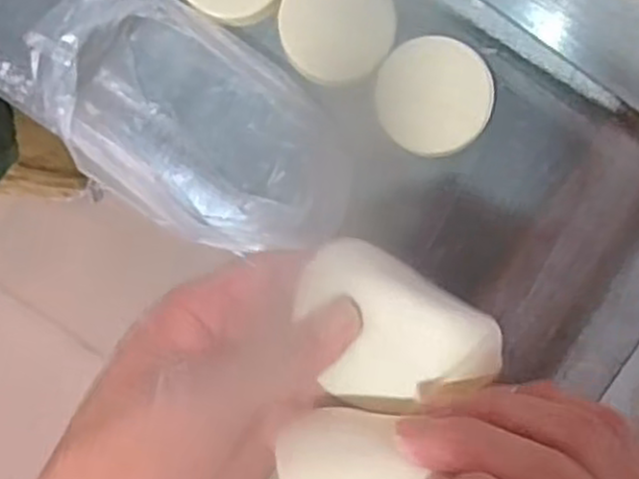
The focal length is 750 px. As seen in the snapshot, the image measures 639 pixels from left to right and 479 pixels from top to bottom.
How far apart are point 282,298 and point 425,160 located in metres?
0.30

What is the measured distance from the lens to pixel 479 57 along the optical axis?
56.9 cm

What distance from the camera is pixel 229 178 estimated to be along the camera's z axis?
0.61 metres

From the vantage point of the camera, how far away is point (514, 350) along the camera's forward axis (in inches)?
22.67

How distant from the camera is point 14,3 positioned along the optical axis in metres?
0.64

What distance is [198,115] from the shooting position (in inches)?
24.21

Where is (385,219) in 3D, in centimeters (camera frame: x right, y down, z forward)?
(5.6, -1.4, 59.2)

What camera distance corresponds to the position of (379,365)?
301 millimetres

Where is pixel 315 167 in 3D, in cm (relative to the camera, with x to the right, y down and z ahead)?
(0.2, -5.4, 59.9)

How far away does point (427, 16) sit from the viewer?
58.9 centimetres

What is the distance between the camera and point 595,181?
57.5 centimetres

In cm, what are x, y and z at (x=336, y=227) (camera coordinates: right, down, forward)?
(1.8, -0.8, 59.9)

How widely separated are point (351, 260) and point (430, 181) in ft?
0.98

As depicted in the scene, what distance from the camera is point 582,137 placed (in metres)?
0.58
